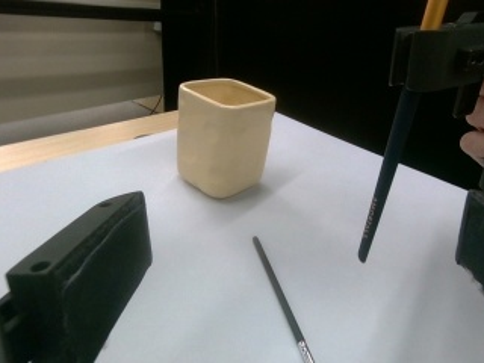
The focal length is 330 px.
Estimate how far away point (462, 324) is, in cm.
27.5
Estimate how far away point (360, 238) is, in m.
0.353
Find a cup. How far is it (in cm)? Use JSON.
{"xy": [227, 109], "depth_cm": 30.5}
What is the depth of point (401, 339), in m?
0.252
